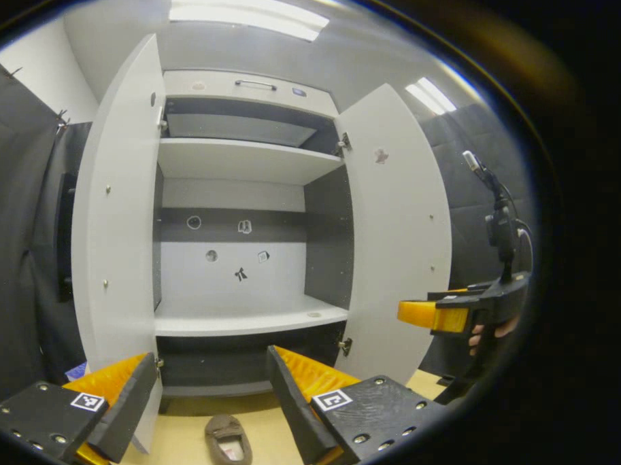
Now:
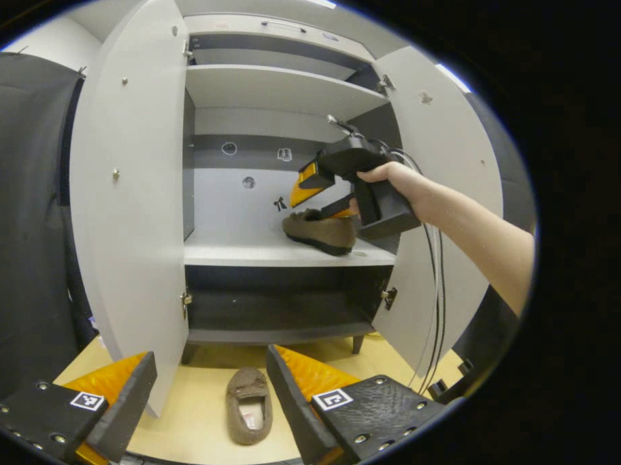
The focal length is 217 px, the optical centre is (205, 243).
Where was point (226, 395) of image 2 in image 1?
[205, 436]
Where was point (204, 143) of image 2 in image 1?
[171, 218]
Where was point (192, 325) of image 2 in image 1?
[166, 383]
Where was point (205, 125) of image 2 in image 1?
[173, 197]
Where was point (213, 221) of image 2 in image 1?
[179, 295]
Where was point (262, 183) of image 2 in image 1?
[223, 255]
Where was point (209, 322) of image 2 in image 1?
[180, 381]
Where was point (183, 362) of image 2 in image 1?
[160, 412]
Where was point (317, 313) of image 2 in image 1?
hidden
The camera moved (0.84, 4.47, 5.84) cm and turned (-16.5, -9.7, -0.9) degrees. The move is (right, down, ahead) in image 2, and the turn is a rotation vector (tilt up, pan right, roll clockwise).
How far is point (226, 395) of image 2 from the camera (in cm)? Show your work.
Match in image 1: (205, 436)
Lens distortion: too large to triangulate
Estimated depth ≈ 35.0 cm
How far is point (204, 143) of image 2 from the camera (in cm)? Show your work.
Match in image 1: (171, 218)
Lens distortion: too large to triangulate
Estimated depth ≈ 56.9 cm
